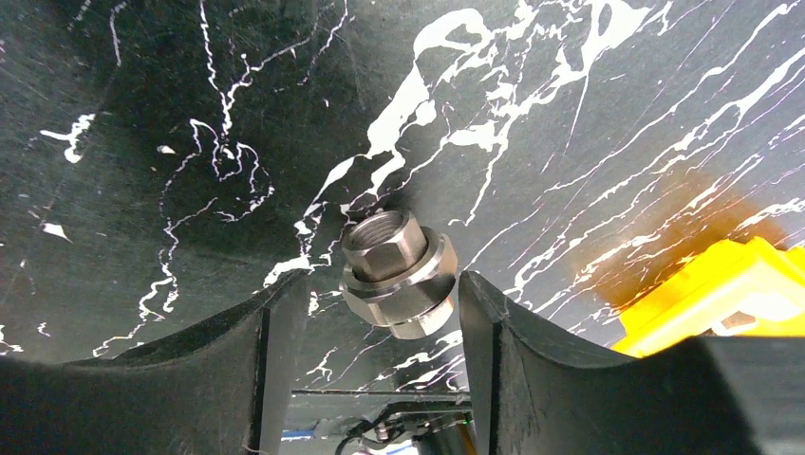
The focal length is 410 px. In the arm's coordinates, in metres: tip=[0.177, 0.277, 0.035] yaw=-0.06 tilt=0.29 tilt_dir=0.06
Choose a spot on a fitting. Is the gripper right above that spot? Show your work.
Fitting: at (395, 270)
Spot straight below the gripper: (381, 280)
Error right in the image ~ 0.003 m
Error up in the image ~ 0.012 m
Image right, in the arm's axes = (cos(yaw), sin(yaw)) = (cos(-0.06), sin(-0.06)) = (0.998, -0.060)
Image up, in the arm's axes = (-sin(yaw), cos(yaw)) = (0.060, 0.998)
Move = error right * image right + error up * image up = 0.003 * (0.998, -0.060) + 0.012 * (0.060, 0.998) = (0.004, 0.012) m
New position = tip + move = (0.177, 0.277) + (0.004, 0.012) = (0.181, 0.289) m
Distance to move = sqrt(0.004**2 + 0.012**2) = 0.013 m
Lined up (within 0.02 m)? 0.013 < 0.02, so yes
